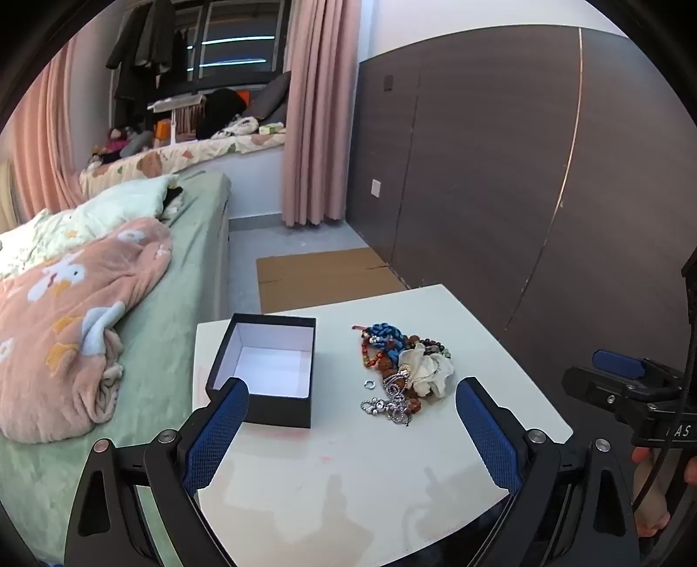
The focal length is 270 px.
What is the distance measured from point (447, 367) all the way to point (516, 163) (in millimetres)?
646

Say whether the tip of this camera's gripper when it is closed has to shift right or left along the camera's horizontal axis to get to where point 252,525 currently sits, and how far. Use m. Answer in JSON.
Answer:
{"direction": "left", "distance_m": 0.087}

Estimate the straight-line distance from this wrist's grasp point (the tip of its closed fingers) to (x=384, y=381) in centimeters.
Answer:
19.3

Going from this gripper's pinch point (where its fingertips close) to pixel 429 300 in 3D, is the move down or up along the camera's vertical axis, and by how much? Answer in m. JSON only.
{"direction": "up", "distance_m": 0.040}

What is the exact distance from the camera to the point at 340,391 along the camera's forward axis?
1.000 ft

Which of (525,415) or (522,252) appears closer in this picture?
(525,415)

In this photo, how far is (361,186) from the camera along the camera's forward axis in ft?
5.02

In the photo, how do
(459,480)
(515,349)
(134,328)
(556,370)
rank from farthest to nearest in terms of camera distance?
(515,349) → (556,370) → (134,328) → (459,480)

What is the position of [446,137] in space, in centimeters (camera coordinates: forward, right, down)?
(80.5, 35.2, -61.2)

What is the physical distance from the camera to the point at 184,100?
1.05 metres

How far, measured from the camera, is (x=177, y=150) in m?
1.16

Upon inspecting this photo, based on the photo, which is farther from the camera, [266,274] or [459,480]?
[266,274]

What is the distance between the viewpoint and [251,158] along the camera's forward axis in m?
1.40

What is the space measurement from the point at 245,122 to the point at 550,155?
68.63 inches

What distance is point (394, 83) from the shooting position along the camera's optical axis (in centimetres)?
97.0

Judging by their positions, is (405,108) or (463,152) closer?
(463,152)

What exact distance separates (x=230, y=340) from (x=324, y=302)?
0.85 metres

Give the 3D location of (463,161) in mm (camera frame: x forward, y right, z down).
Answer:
(764, 384, -485)

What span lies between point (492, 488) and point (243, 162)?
1.79 meters

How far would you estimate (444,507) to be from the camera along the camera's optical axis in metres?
0.19

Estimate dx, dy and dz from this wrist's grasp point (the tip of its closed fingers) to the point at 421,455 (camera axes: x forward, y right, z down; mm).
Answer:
(112, 75, 123)

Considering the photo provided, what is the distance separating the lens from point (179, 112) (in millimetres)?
1428

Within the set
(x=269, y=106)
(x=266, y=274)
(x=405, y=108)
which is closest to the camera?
(x=405, y=108)

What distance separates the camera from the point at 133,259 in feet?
1.49

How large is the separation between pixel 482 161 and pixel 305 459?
34.96 inches

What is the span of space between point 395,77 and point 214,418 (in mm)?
1466

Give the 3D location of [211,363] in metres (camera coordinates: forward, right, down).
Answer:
(0.309, -0.181, 0.078)
